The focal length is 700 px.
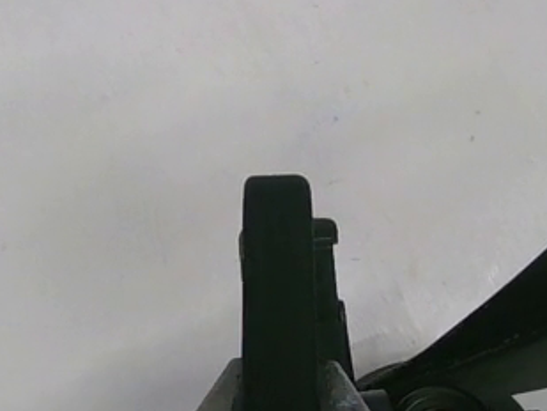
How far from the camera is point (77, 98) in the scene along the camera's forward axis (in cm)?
37.9

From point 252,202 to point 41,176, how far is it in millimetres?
267

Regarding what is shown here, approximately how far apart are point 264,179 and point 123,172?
256 millimetres

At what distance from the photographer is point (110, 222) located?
0.357 metres

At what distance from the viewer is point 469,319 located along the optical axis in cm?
16.8

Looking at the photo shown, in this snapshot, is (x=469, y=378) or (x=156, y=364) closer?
(x=469, y=378)

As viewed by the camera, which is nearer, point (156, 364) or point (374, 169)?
point (156, 364)

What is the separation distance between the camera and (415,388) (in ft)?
0.568

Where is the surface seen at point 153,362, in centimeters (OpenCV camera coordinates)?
(-5.9, 7.7, 33.5)

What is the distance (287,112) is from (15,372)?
19.4 centimetres

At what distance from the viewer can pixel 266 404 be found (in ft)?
0.348

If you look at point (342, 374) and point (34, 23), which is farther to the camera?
point (34, 23)

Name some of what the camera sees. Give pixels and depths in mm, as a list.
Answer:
- phone (278, 266): 117 mm

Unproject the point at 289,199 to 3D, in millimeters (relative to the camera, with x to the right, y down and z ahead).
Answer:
(3, -1, 123)

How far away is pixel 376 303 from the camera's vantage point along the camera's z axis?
0.354 m

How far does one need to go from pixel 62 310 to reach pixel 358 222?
157 mm

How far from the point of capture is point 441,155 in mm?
385

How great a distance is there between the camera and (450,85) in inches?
15.76
